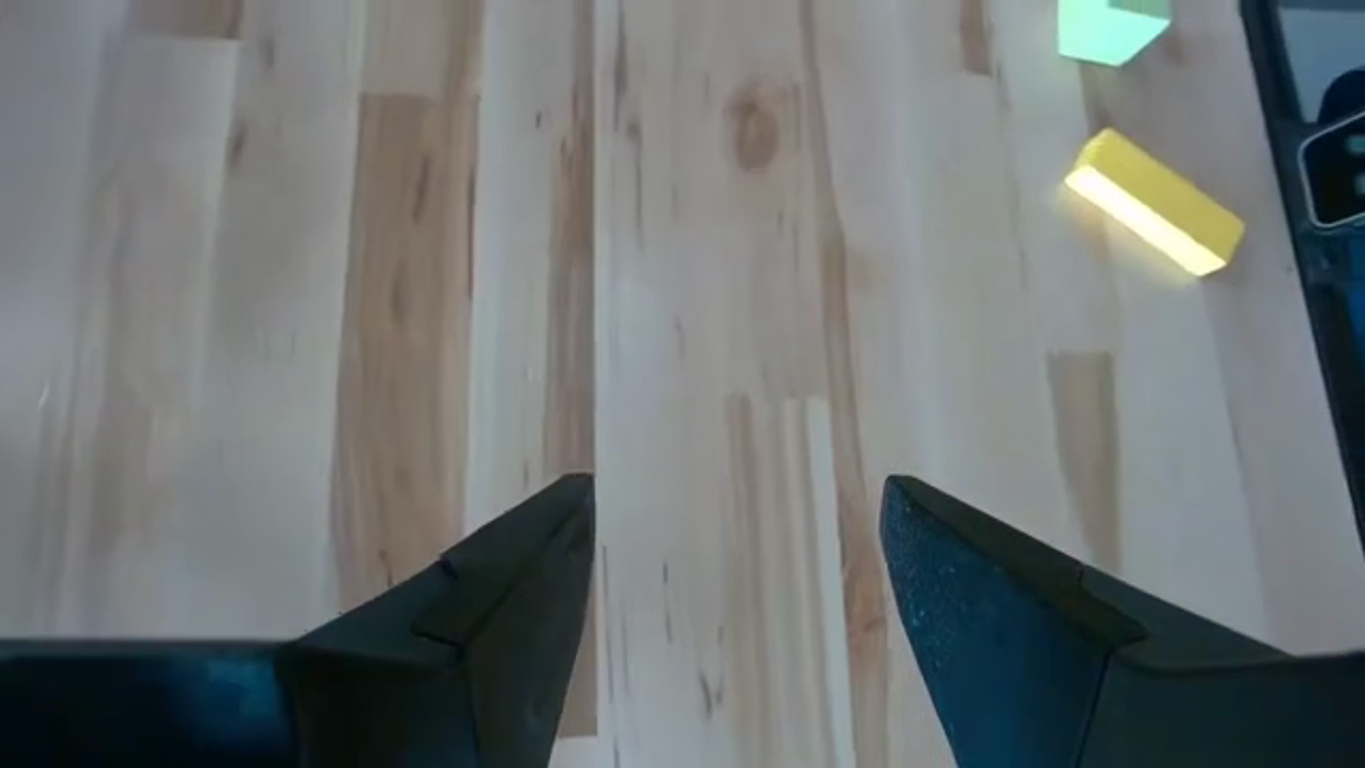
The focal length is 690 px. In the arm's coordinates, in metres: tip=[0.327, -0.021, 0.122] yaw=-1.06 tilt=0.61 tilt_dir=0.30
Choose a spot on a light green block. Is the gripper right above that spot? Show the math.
Light green block: at (1093, 41)
Spot straight below the gripper: (661, 539)
Error right in the image ≈ 0.193 m
Error up in the image ≈ 0.218 m
Image right, in the arm's axes = (cos(yaw), sin(yaw)) = (cos(-1.06), sin(-1.06)) = (0.489, -0.872)
Image up, in the arm's axes = (-sin(yaw), cos(yaw)) = (0.872, 0.489)
Move = error right × image right + error up × image up = 0.193 × (0.489, -0.872) + 0.218 × (0.872, 0.489) = (0.284, -0.062) m
New position = tip + move = (0.327, -0.021) + (0.284, -0.062) = (0.611, -0.083) m
Length of the move = √(0.284² + (-0.062)²) = 0.291 m
Lined up (within 0.02 m)? 0.291 ≥ 0.02, so no
